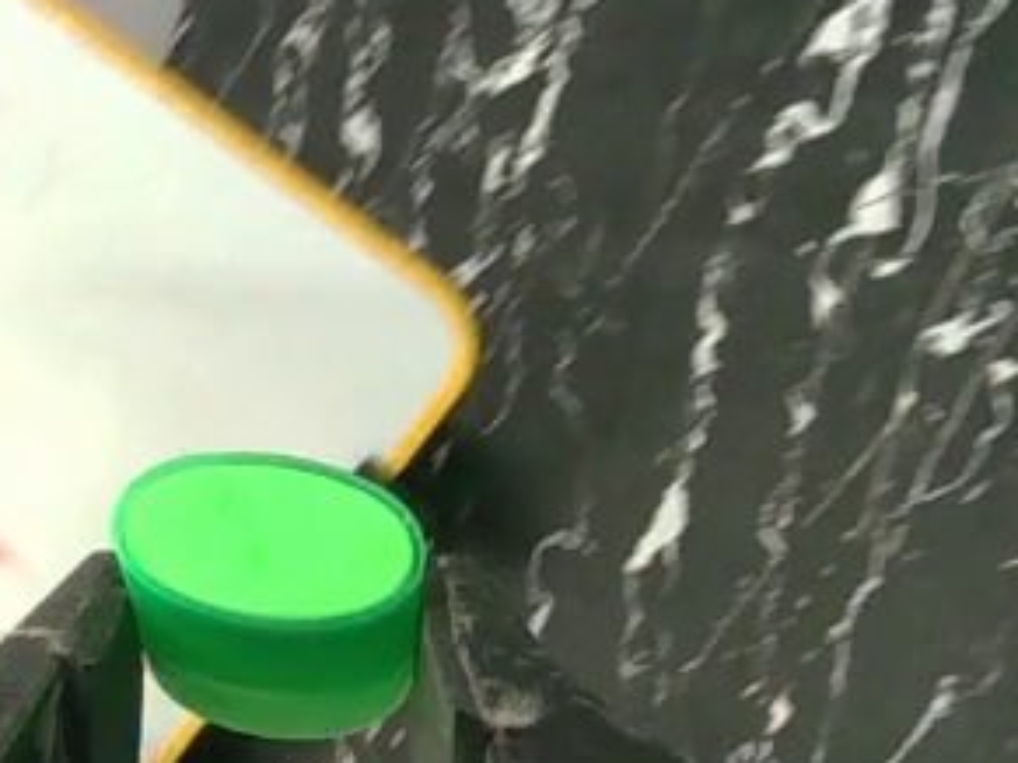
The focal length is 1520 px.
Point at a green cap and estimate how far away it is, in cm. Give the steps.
Position in the image: (264, 540)
Endpoints: (131, 596), (421, 596)
Size in the image = 421 - 131 = 290 px
Actual size ~ 2.4 cm
Distance = focal length * actual size / size in the image = 1520 * 2.4 / 290 = 12.6 cm
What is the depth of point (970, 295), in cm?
39.5
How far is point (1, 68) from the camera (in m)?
0.475
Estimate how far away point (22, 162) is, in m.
0.484
